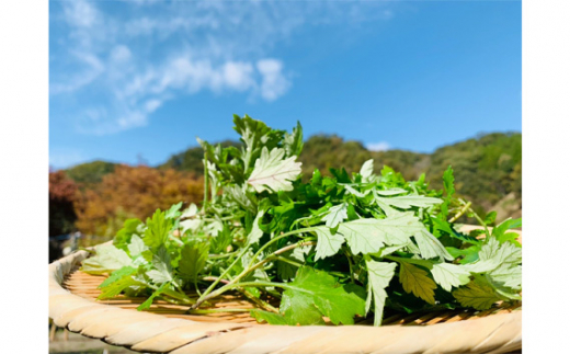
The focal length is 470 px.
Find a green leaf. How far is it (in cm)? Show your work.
Position in the image: (390, 235)
Edge pixels: (338, 230), (451, 255)
Size in pixels = sqrt((451 - 338)^2 + (255 - 230)^2) = 116 px
True size: about 7.3 cm
Distance from the camera = focal length * true size / size in pixels = 470 * 7.3 / 116 = 29.6 cm
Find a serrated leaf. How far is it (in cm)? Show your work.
Position in the image: (320, 299)
Edge pixels: (283, 296), (364, 303)
Size in pixels = sqrt((364 - 283)^2 + (303 - 296)^2) = 81 px
True size: about 5.4 cm
Distance from the camera = focal length * true size / size in pixels = 470 * 5.4 / 81 = 31.3 cm
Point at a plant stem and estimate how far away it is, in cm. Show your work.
Position in the image: (247, 271)
Edge pixels: (192, 306), (314, 241)
Size in pixels = sqrt((314 - 192)^2 + (306 - 241)^2) = 138 px
True size: about 10.5 cm
Distance from the camera = focal length * true size / size in pixels = 470 * 10.5 / 138 = 35.8 cm
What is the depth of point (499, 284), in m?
0.33
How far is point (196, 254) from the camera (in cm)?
38.6
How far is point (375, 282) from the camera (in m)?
0.30
